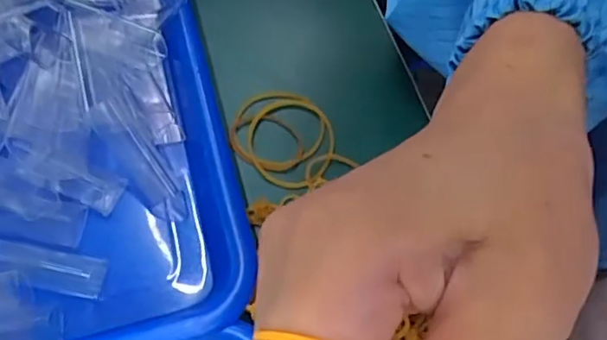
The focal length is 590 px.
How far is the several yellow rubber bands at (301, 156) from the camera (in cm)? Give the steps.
Opposite edges: (281, 91), (281, 187)
Physical span ~ 5.1 cm
Apparent span = 187 - 91 = 96 px
Distance = focal length * physical span / apparent span = 590 * 5.1 / 96 = 31.3 cm
